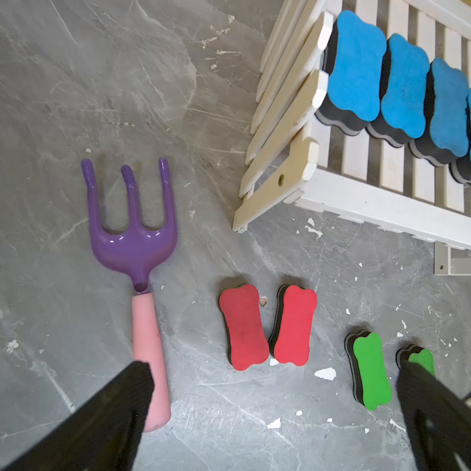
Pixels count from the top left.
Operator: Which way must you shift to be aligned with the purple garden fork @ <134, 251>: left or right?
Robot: The answer is left.
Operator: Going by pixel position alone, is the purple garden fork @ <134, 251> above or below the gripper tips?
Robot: In the shot, the purple garden fork @ <134, 251> is above the gripper tips.
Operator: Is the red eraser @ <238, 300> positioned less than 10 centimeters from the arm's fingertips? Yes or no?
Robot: no
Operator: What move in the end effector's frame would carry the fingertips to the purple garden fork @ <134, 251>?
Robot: The gripper should go 12.4 centimeters left, 3.6 centimeters down and 14.2 centimeters forward.
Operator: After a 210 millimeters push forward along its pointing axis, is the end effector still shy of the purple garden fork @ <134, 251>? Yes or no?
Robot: no
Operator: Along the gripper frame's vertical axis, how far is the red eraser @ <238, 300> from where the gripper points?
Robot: In the tool frame, the vertical correction needed to align with the red eraser @ <238, 300> is 8.2 centimeters down.
